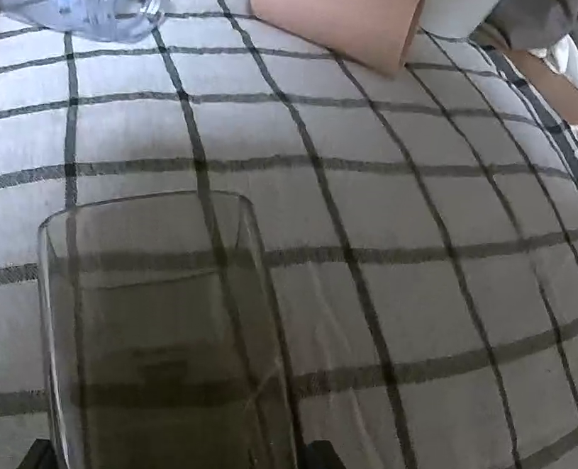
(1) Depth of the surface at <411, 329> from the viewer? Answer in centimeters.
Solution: I'd say 17.4 cm.
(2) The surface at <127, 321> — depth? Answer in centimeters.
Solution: It's about 14.5 cm away.
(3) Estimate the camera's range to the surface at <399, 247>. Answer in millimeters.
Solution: 197 mm, roughly.
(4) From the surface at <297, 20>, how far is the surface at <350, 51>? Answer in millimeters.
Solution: Best guess: 39 mm.
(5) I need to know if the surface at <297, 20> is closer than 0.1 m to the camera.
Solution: No
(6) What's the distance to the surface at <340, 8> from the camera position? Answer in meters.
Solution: 0.246 m, roughly.
